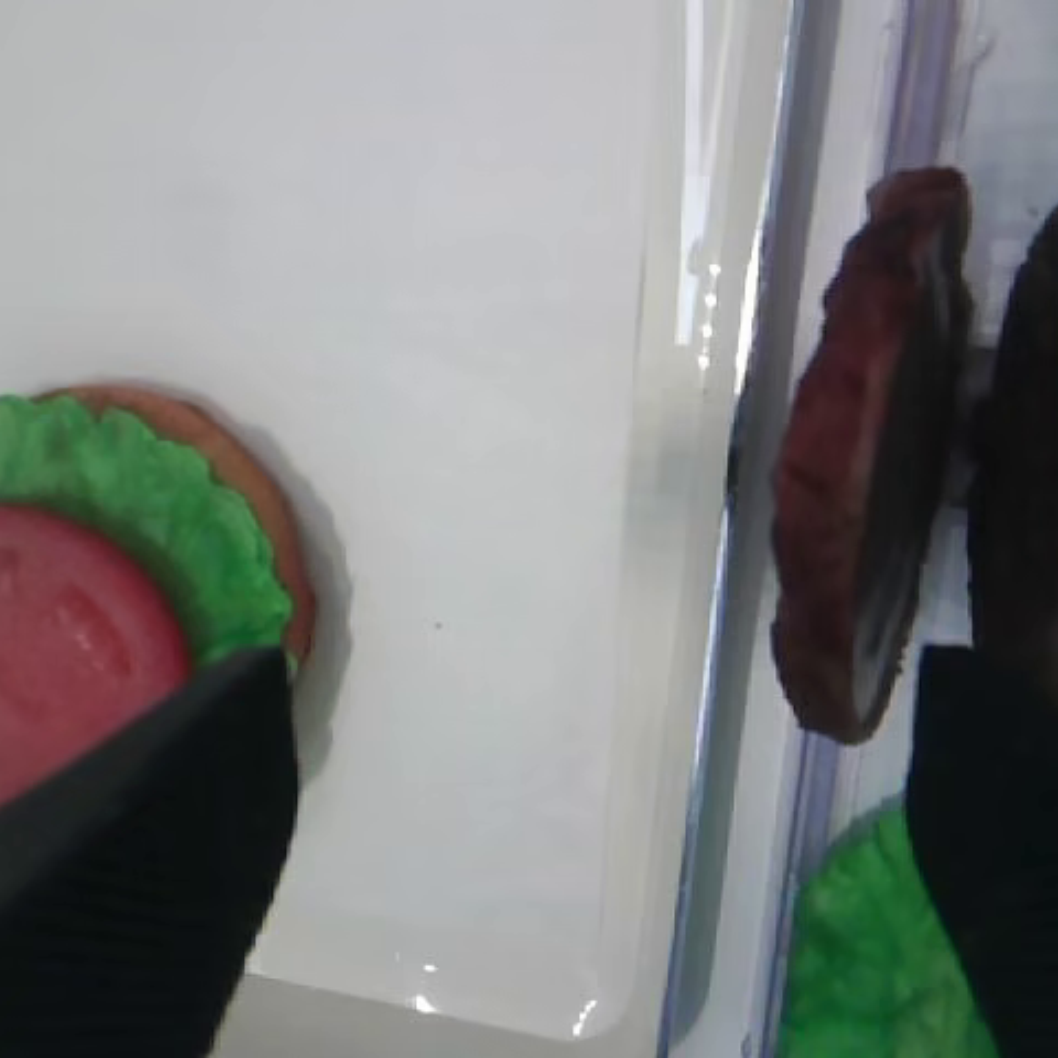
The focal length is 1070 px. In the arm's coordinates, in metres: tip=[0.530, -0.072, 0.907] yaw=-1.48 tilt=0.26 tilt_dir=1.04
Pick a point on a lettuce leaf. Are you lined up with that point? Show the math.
Lettuce leaf: at (878, 990)
Going straight down, the gripper lands at: (709, 492)
Gap right in the image ≈ 0.043 m
Gap up in the image ≈ -0.105 m
Image right, in the arm's axes = (cos(yaw), sin(yaw)) = (cos(-1.48), sin(-1.48)) = (0.091, -0.996)
Image up, in the arm's axes = (-sin(yaw), cos(yaw)) = (0.996, 0.091)
Move = gap right × image right + gap up × image up = 0.043 × (0.091, -0.996) + (-0.105) × (0.996, 0.091) = (-0.101, -0.052) m
Goal = tip + move = (0.530, -0.072) + (-0.101, -0.052) = (0.429, -0.124) m
Length of the move = √((-0.101)² + (-0.052)²) = 0.114 m
Lined up (within 0.02 m)? 0.114 ≥ 0.02, so no
